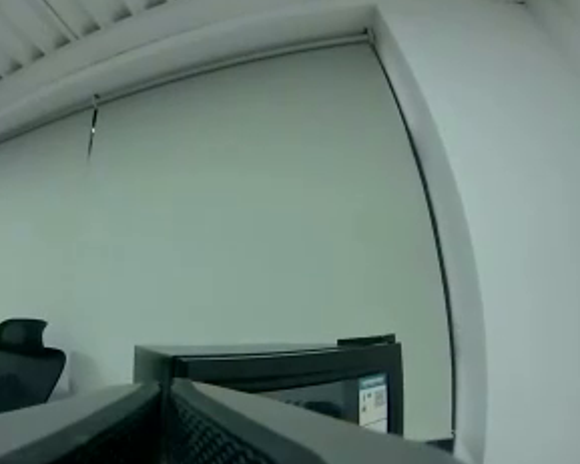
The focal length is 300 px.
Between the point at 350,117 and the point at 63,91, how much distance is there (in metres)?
1.816

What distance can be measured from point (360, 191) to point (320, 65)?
0.786 meters

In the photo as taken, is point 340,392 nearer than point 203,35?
Yes

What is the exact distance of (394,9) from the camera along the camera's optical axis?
1474 mm

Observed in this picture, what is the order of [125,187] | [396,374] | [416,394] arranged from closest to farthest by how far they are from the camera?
[396,374] → [416,394] → [125,187]

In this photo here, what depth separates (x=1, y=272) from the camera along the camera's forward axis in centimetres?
130.9

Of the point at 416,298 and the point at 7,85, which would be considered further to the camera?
the point at 7,85

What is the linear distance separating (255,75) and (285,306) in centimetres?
127.2

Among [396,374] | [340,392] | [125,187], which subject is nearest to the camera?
[340,392]

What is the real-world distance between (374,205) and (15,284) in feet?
6.655

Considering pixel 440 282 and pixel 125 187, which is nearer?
pixel 440 282

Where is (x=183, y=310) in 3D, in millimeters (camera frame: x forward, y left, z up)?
(1269, 456, -355)

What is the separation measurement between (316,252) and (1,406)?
5.137ft

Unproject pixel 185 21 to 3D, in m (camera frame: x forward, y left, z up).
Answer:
(1.488, 0.514, 1.239)

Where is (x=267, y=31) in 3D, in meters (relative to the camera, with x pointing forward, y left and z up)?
(1.573, 0.055, 1.127)

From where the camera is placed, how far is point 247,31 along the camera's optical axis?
1.545 meters

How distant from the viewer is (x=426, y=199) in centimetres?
140.9

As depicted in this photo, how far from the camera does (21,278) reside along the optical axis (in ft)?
4.270

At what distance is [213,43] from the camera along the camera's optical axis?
1.565 m

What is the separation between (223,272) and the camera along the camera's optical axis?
4.348 ft

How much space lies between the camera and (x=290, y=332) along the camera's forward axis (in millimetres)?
1253

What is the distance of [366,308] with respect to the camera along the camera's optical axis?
1282 millimetres

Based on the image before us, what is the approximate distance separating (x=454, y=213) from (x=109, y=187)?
165.9cm
